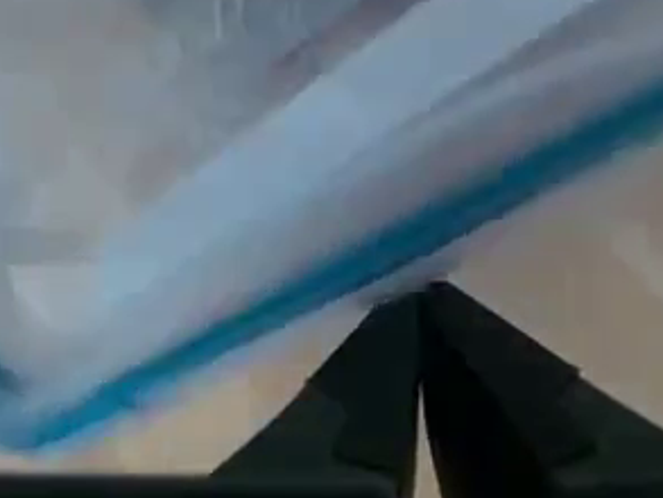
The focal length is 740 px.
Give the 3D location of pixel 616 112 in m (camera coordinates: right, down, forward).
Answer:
(0.059, -0.029, 0.149)

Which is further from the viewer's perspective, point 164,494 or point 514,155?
point 514,155

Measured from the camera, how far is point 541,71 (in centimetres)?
15.7

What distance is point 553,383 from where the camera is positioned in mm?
72

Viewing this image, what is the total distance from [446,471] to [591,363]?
2.68 inches

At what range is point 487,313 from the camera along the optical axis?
0.300 feet

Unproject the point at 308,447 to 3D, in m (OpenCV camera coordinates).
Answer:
(-0.002, 0.016, 0.062)

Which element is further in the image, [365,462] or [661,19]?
[661,19]

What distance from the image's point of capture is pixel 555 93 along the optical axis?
15.6 centimetres

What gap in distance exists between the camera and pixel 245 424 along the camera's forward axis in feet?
0.634

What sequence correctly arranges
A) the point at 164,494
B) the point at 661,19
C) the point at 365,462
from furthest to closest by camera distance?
the point at 661,19 → the point at 365,462 → the point at 164,494

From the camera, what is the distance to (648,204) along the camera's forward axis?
0.458ft

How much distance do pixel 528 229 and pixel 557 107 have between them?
0.028 metres

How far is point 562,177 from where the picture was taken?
15.3 centimetres

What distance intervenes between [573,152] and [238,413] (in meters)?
0.106

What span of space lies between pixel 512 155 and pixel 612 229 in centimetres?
2.9

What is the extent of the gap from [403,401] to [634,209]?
91mm

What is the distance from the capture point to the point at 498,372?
0.246 ft

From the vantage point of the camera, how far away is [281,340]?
0.636ft

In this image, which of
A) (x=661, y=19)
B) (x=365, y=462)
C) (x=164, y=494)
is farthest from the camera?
(x=661, y=19)

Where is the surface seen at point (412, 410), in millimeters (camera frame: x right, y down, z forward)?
(8, 15, 69)
